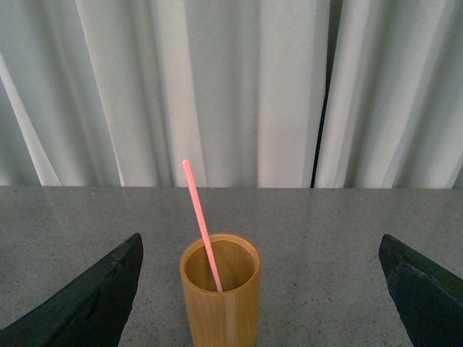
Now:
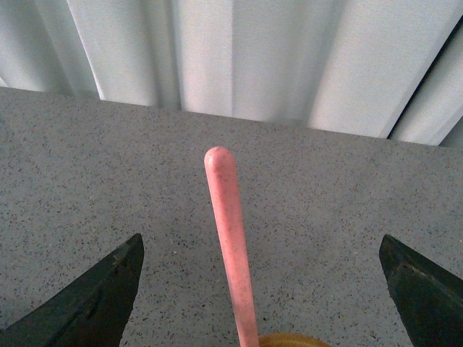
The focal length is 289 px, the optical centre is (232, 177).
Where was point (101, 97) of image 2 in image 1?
[122, 185]
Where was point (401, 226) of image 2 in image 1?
[314, 231]
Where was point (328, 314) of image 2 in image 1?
[268, 277]
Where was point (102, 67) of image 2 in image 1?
[124, 165]
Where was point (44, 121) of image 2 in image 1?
[87, 201]
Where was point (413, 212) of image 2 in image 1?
[321, 224]
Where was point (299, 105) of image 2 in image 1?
[249, 175]
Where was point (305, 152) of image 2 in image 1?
[254, 201]
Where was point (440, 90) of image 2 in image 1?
[325, 154]
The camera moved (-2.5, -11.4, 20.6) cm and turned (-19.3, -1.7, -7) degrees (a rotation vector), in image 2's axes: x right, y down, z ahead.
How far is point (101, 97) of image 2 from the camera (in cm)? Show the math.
In image 1: (122, 185)
Lens distortion: small
Without the rotation = (122, 185) rotated by (19.3, 1.7, 7) degrees = (132, 71)
Disparity in x = 132 - 101 = 31 px
Pixels from centre = 132 - 232 = -100 px
Depth = (focal length * move right - pixels from centre * move ahead) / disparity = (289 * (-2.5) - (-100) * 20.6) / 31 = (-722.5 - (-2060)) / 31 = 1337.5 / 31 = 43.1 cm
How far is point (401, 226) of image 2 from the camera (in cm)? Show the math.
In image 1: (314, 231)
Lens distortion: small
Without the rotation = (314, 231) rotated by (19.3, 1.7, 7) degrees = (321, 143)
Disparity in y = 143 - 226 = -83 px
Pixels from centre = 143 - 177 = -34 px
Depth = (focal length * move down - pixels from centre * move ahead) / disparity = (289 * (-11.4) - (-34) * 20.6) / (-83) = (-3294.6 - (-700.4)) / (-83) = -2594.2 / (-83) = 31.3 cm
